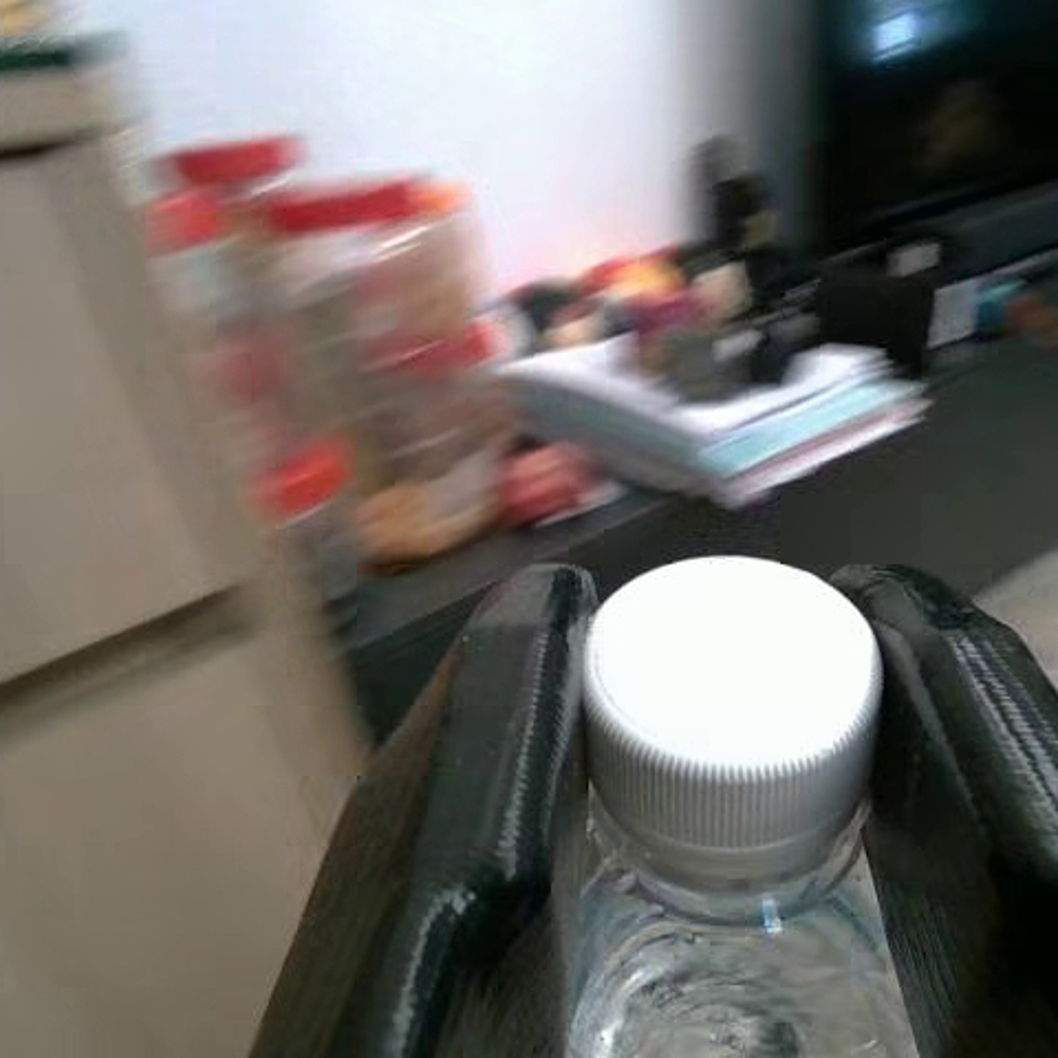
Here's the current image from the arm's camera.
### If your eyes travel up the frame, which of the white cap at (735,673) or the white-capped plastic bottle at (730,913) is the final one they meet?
the white cap

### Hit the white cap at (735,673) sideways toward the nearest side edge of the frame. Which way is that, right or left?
right

